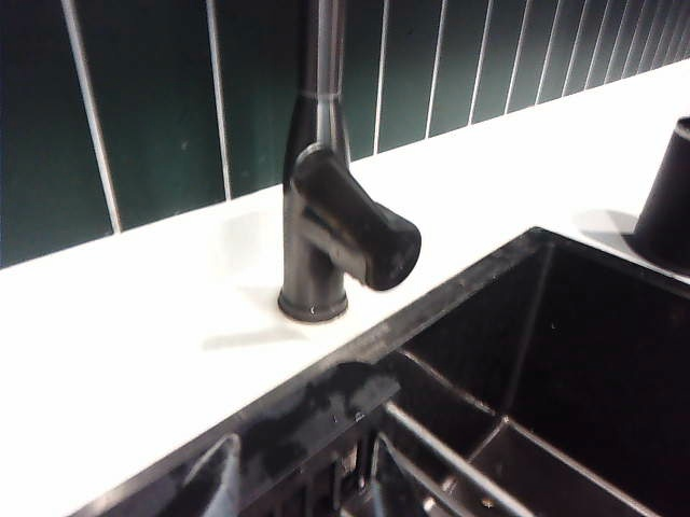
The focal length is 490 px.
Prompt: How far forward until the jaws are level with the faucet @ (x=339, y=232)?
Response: 16.8 centimeters.

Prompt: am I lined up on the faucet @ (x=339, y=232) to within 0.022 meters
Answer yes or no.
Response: No.

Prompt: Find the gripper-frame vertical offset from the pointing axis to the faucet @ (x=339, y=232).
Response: 3.3 centimeters down.

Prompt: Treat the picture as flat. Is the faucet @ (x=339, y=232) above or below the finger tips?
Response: Above.

